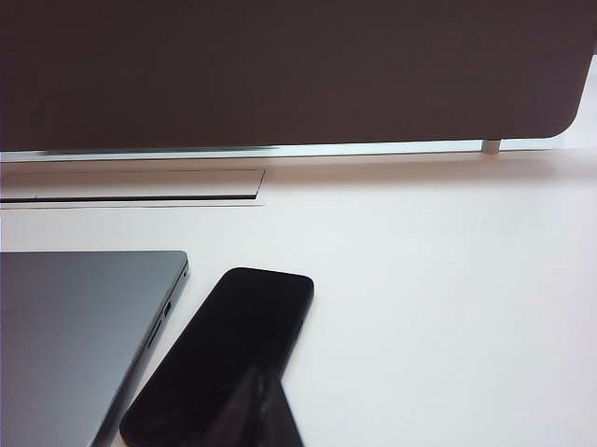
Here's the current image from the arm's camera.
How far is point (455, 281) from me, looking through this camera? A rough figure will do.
approx. 36 centimetres
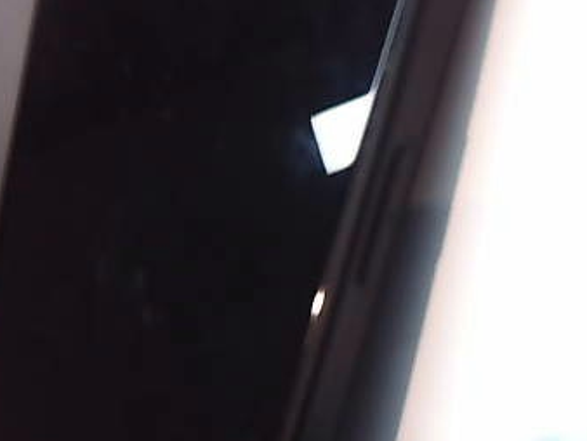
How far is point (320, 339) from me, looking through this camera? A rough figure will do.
approx. 9 centimetres
